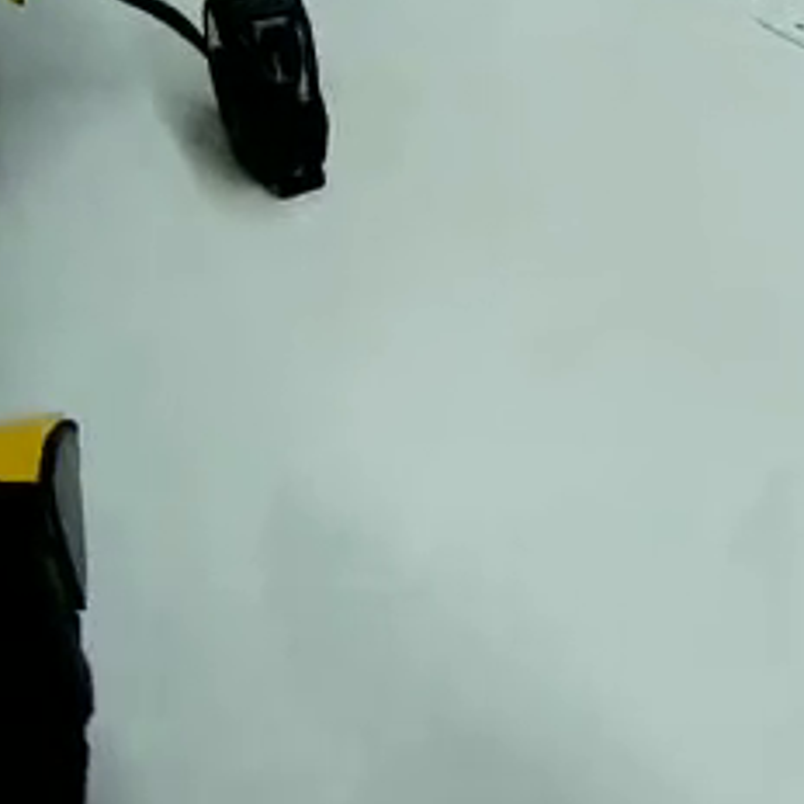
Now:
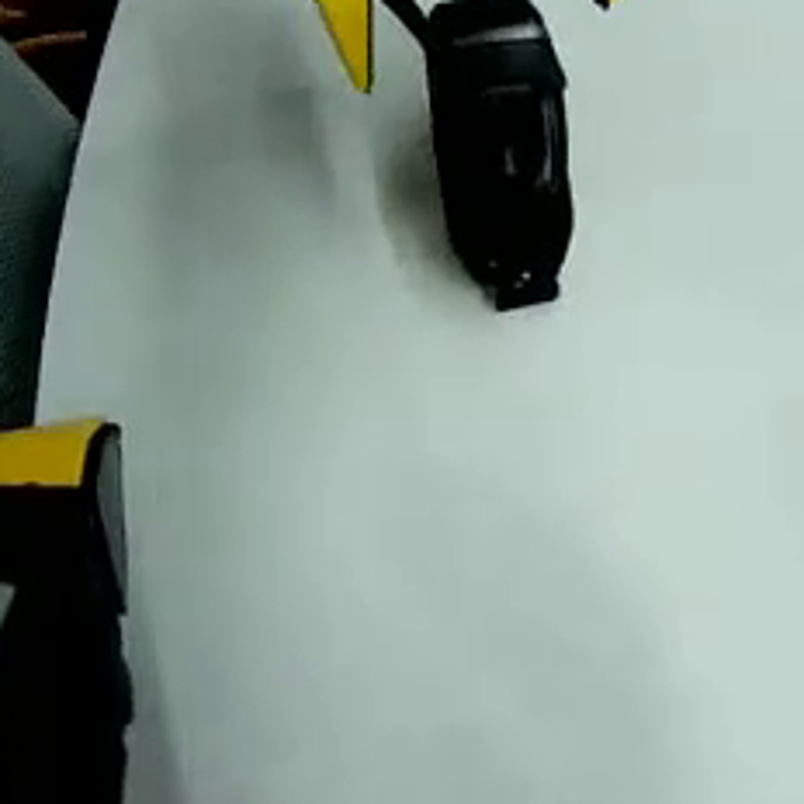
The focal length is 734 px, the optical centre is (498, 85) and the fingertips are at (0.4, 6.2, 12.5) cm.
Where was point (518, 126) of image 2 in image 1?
[280, 45]
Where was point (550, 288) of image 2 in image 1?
[318, 178]
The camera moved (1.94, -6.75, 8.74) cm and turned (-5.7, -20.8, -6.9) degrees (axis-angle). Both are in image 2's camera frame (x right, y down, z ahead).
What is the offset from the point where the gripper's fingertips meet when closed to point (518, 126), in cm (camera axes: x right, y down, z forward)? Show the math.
Same point in image 1: (280, 45)
Lens distortion: small
With the camera's turn undone = (280, 45) rotated by (5.7, 20.8, 6.9) degrees = (562, -36)
Disparity in y = -36 − 126 = -162 px
Pixels from centre = -36 − 85 = -121 px
Depth = (focal length × move down − pixels from centre × move ahead) ÷ disparity = (734 × (-6.75) − (-121) × 8.74) ÷ (-162) = (-4954.5 − (-1057.54)) ÷ (-162) = -3896.96 ÷ (-162) = 24.1 cm
Right of the camera = (x − centre x) × depth ÷ focal length = (518 − 498) × 24.1 ÷ 734 = 0.7 cm
Down from the camera = (y − centre y) × depth ÷ focal length = (126 − 85) × 24.1 ÷ 734 = 1.3 cm
From the fingertips = (right, down, depth) − fingertips = (0.7, 1.3, 24.1) − (0.4, 6.2, 12.5) = (0.3, -4.9, 11.6) cm
Between the fingers? no
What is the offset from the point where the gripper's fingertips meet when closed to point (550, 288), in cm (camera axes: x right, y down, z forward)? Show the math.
Same point in image 1: (318, 178)
Lens distortion: small
With the camera's turn undone = (318, 178) rotated by (5.7, 20.8, 6.9) degrees = (583, 97)
Disparity in y = 97 − 288 = -191 px
Pixels from centre = 97 − 85 = 12 px
Depth = (focal length × move down − pixels from centre × move ahead) ÷ disparity = (734 × (-6.75) − 12 × 8.74) ÷ (-191) = (-4954.5 − 104.88) ÷ (-191) = -5059.38 ÷ (-191) = 26.5 cm
Right of the camera ≈ 1.9 cm
Down from the camera ≈ 7.6 cm
From the fingertips = (right, down, depth) − fingertips = (1.9, 7.6, 26.5) − (0.4, 6.2, 12.5) = (1.5, 1.4, 14.0) cm
Between the fingers? no
